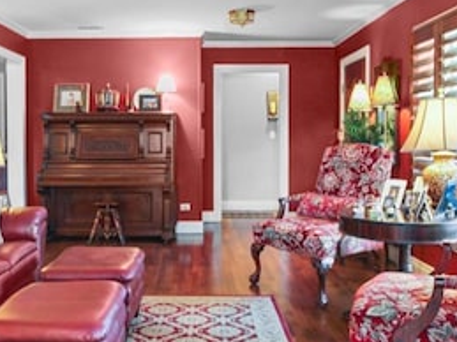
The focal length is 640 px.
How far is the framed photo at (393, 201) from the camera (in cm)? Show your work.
Edge pixels: (396, 178), (389, 215)
Physical span: about 21.0 cm
Span in the image = sqrt((396 - 389)^2 + (215 - 178)^2) = 38 px
Depth = focal length * physical span / span in the image = 640 * 21.0 / 38 = 353.7 cm
